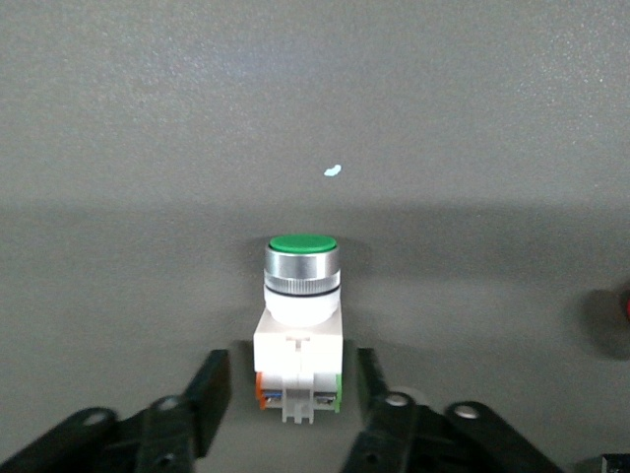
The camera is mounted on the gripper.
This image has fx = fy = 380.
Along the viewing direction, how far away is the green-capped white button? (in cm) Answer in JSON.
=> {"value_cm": 13.2}
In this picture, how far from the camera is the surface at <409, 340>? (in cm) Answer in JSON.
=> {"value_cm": 16.5}
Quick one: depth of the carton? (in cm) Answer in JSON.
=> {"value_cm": null}
